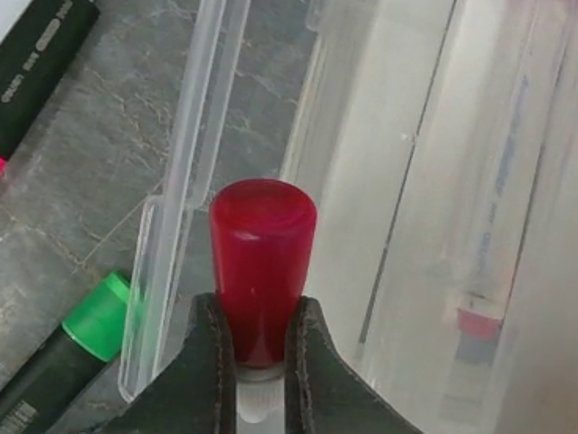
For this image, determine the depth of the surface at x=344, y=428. 0.079 metres
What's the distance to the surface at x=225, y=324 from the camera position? 0.124 metres
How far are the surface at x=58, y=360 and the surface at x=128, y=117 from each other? 0.111 metres
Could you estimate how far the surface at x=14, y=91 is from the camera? 0.268 metres
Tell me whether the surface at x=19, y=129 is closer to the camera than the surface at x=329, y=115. yes
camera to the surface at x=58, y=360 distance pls 0.291 metres
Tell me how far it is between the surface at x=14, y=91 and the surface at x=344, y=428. 0.234 metres
